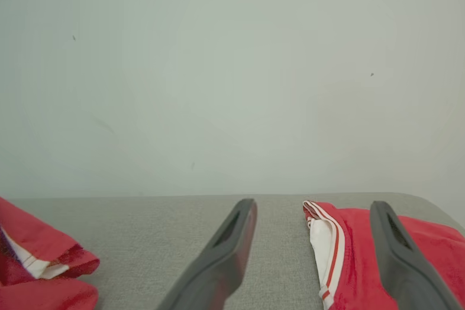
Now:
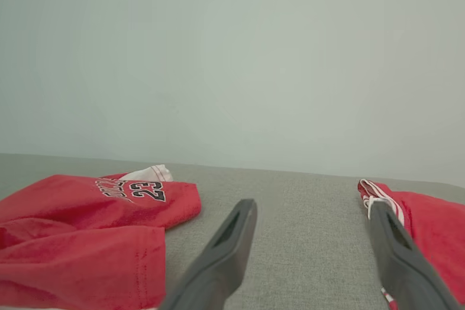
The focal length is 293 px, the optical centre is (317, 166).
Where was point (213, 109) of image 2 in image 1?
[153, 134]
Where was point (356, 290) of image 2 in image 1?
out of view
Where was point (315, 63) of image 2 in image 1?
[257, 80]
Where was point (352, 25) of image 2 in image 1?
[292, 42]
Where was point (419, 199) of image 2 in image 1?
[362, 216]
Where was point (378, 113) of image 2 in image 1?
[326, 126]
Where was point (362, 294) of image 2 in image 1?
out of view
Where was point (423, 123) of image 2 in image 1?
[371, 133]
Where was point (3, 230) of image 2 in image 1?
out of view
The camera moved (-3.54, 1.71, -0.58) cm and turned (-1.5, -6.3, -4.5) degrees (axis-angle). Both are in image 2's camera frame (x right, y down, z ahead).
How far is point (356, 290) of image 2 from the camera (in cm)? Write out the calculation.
In image 1: out of view, so can't triangulate
Estimated depth ≈ 25.7 cm
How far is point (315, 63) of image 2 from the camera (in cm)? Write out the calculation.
In image 1: (257, 80)
Lens distortion: small
Without the rotation = (257, 80) rotated by (1.5, 6.3, 4.5) degrees = (297, 70)
Shift in x = 297 − 315 = -18 px
Pixels from centre = 297 − 317 = -20 px
Depth = (focal length × move right − pixels from centre × move ahead) / shift = (293 × (-3.54) − (-20) × (-0.58)) / (-18) = (-1037.22 − 11.6) / (-18) = -1048.82 / (-18) = 58.3 cm
